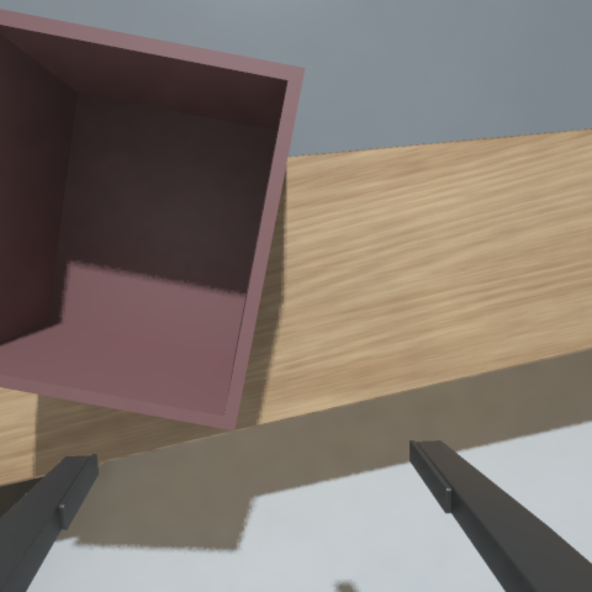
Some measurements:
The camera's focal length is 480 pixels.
<question>How much does the wrist need to advance for the fingertips to be even with the surface at (427, 15)?</question>
<answer>Roughly 13.2 centimeters.</answer>
<question>Is the surface at (226, 553) rightward of where the gripper currently is? Return a boolean.</question>
<answer>False</answer>
<question>The surface at (427, 15) is the target. How far do I shift sideways and vertically to align?</question>
<answer>8.8 centimeters right, then 16.5 centimeters up.</answer>
<question>I'm the arm. In my wrist camera, how far is the bin @ (111, 216) above or below where I'm pointing?</question>
<answer>6.7 centimeters up.</answer>
